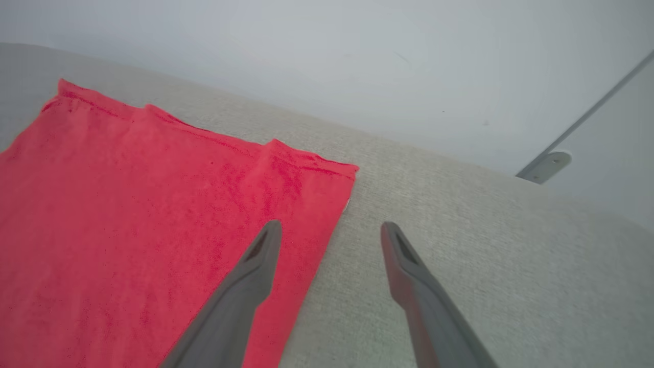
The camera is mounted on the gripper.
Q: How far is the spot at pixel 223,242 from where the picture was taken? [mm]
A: 200
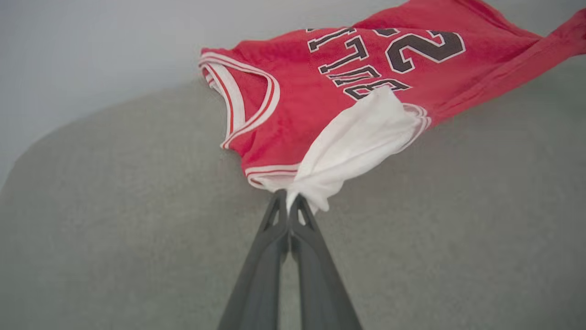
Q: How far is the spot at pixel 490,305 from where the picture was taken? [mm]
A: 173
